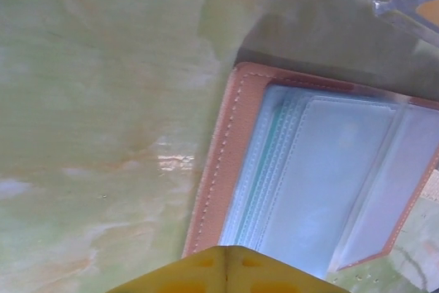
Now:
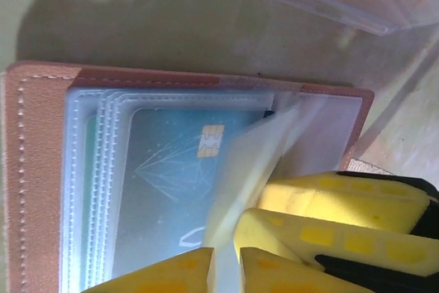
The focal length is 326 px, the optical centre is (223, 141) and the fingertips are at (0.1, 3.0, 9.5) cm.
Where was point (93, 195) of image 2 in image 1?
[263, 168]
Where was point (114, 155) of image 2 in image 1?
[288, 138]
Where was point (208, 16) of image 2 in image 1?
[357, 41]
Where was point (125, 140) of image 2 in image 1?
[296, 127]
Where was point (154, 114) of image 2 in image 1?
[317, 112]
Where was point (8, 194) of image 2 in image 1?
[211, 159]
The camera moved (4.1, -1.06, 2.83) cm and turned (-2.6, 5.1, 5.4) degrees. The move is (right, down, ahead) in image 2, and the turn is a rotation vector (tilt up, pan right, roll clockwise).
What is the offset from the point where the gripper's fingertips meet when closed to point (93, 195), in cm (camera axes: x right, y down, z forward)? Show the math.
Same point in image 1: (263, 168)
Lens distortion: small
Without the rotation = (263, 168) rotated by (2.6, -5.1, -5.4) degrees = (235, 151)
Shift in x = 235 - 93 = 142 px
Pixels from centre = 235 - 223 = 12 px
Depth = (focal length * move right - pixels from centre * move ahead) / shift = (326 * 4.1 - 12 * 2.83) / 142 = (1336.6 - 33.96) / 142 = 1302.64 / 142 = 9.2 cm
Right of the camera = (x - centre x) * depth / focal length = (93 - 223) * 9.2 / 326 = -3.7 cm
Down from the camera = (y - centre y) * depth / focal length = (195 - 141) * 9.2 / 326 = 1.5 cm
From the fingertips = (right, down, depth) - fingertips = (-3.7, 1.5, 9.2) - (0.1, 3.0, 9.5) = (-3.8, -1.5, -0.3) cm
Between the fingers? maybe
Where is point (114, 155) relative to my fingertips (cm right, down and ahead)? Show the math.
Same point in image 1: (288, 138)
Lens distortion: small
Without the rotation = (288, 138) rotated by (2.6, -5.1, -5.4) degrees = (257, 119)
Shift in x = 257 - 114 = 143 px
Pixels from centre = 257 - 223 = 34 px
Depth = (focal length * move right - pixels from centre * move ahead) / shift = (326 * 4.1 - 34 * 2.83) / 143 = (1336.6 - 96.22) / 143 = 1240.38 / 143 = 8.7 cm
Right of the camera = (x - centre x) * depth / focal length = (114 - 223) * 8.7 / 326 = -2.9 cm
Down from the camera = (y - centre y) * depth / focal length = (155 - 141) * 8.7 / 326 = 0.4 cm
From the fingertips = (right, down, depth) - fingertips = (-2.9, 0.4, 8.7) - (0.1, 3.0, 9.5) = (-3.0, -2.6, -0.8) cm
Between the fingers? no
